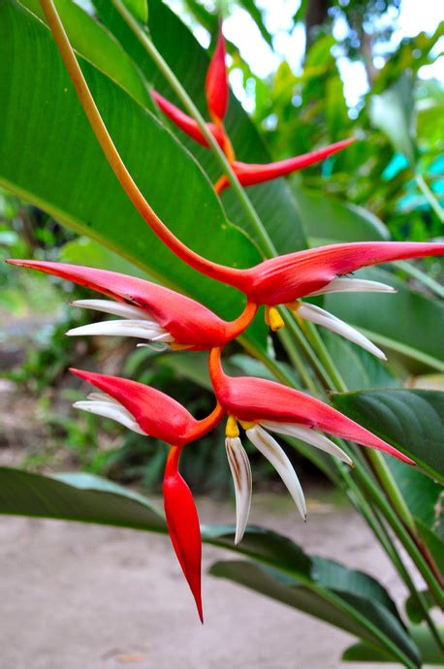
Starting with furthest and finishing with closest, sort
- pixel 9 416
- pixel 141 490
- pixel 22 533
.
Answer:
pixel 9 416, pixel 141 490, pixel 22 533

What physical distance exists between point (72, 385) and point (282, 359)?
154 cm

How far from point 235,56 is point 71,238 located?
135cm

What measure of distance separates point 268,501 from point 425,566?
1729mm

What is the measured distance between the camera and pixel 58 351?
3055 millimetres

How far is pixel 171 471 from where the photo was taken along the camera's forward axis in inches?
8.5

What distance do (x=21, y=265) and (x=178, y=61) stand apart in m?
0.42

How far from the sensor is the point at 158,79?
543 mm

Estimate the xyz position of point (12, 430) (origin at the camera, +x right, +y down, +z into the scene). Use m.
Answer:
(-0.89, 0.40, 2.81)

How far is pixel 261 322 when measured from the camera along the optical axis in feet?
1.52

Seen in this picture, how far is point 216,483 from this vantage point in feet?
7.14

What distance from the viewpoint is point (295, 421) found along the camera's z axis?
206mm

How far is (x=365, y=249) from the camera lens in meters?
0.21

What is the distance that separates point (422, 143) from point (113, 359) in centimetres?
140

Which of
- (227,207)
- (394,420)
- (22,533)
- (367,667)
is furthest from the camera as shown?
(22,533)

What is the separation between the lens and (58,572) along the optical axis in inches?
64.2

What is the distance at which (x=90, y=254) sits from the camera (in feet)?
2.65

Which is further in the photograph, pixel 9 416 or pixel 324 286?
pixel 9 416

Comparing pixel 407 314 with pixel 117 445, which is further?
pixel 117 445

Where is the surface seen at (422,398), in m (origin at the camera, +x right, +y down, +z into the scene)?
(0.09, 0.03, 0.29)

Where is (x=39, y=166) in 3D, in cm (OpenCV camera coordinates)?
(-10, -9, 38)

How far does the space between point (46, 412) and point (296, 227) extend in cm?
251

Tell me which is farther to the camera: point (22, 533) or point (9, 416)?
point (9, 416)
